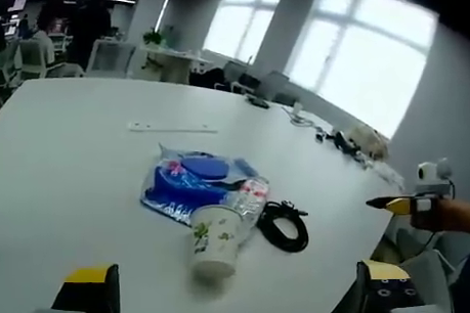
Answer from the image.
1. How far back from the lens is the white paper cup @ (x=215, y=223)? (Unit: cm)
26.8
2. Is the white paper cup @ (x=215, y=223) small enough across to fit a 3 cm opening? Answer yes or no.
No.
